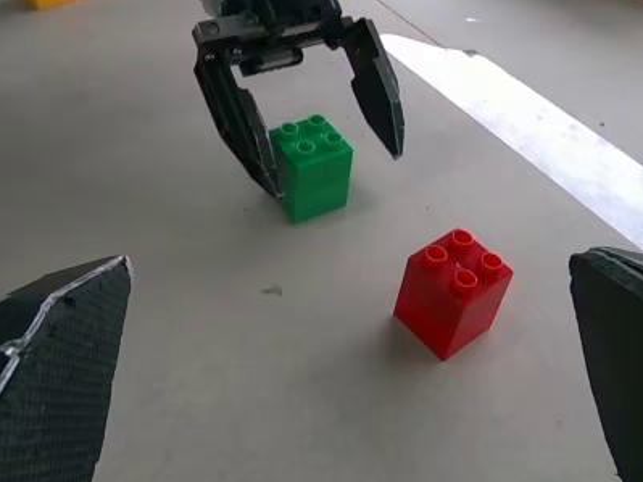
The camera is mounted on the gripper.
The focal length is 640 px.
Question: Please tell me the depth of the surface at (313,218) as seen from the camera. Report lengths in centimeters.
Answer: Roughly 30.3 cm.

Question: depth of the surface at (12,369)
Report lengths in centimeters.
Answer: Somewhere near 6.4 cm.

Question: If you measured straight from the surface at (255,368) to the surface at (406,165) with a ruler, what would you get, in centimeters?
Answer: My estimate is 14.4 cm.

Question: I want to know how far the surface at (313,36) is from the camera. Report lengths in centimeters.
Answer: 30.4 cm, roughly.

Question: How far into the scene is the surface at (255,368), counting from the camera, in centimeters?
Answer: Looks like 24.6 cm.

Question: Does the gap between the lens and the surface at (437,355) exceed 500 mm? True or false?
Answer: False.

